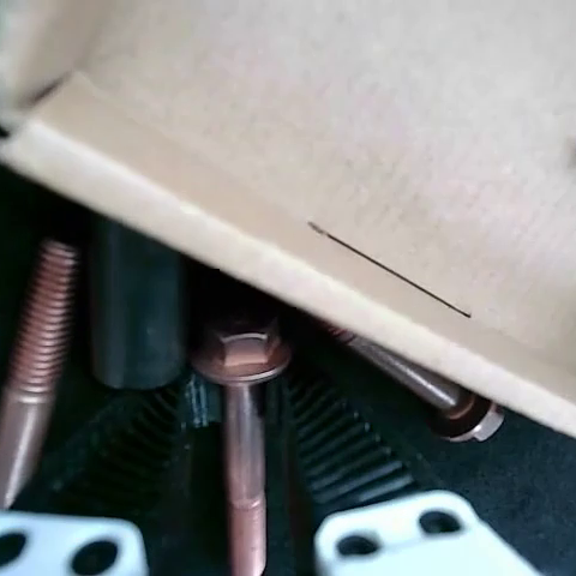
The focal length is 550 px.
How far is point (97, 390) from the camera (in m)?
0.11
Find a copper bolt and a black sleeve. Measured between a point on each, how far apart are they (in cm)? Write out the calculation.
Copper bolt: at (239, 353), depth ≈ 10.1 cm
Black sleeve: at (137, 312), depth ≈ 9.4 cm
Offset in the image plane ≈ 1.9 cm
Depth offset = 10.1 - 9.4 = 0.7 cm
Straight-line distance = sqrt(offset in the image plane^2 + depth offset^2) = sqrt(1.9^2 + 0.7^2) = 2.0 cm
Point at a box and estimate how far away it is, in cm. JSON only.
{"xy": [393, 133], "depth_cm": 10.6}
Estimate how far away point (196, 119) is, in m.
0.10
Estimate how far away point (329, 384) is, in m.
0.10
